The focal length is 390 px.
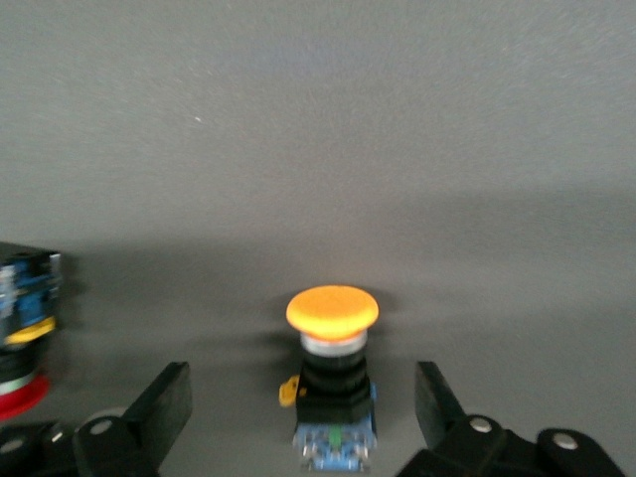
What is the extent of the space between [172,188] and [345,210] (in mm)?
81

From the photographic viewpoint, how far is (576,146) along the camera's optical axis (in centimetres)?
16.2

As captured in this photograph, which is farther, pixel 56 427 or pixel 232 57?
pixel 56 427

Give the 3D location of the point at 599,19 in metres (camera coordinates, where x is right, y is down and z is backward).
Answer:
(0.111, -0.088, -0.152)

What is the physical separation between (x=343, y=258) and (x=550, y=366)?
0.370 feet

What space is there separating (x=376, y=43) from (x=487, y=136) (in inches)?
2.42

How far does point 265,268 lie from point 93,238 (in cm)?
8.7

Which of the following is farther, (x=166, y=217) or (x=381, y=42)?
(x=166, y=217)

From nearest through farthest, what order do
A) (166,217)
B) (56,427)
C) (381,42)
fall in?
(381,42) < (166,217) < (56,427)

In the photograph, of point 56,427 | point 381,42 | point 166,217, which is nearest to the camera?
point 381,42

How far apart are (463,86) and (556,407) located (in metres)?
0.160

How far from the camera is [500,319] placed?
0.181m

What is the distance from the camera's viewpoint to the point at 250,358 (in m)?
0.196

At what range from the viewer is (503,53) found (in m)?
0.157

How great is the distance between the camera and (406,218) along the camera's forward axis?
0.174 meters

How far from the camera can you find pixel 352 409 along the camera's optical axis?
168 millimetres

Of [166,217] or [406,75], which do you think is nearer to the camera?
[406,75]

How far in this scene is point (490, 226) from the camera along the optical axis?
0.565 feet

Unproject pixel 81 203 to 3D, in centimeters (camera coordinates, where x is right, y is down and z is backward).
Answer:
(-11.5, -1.8, -18.4)

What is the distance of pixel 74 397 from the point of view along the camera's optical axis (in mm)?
209

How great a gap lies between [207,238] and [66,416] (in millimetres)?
135

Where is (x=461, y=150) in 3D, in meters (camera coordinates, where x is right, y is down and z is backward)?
(0.061, -0.039, -0.166)

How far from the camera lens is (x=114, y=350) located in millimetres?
200
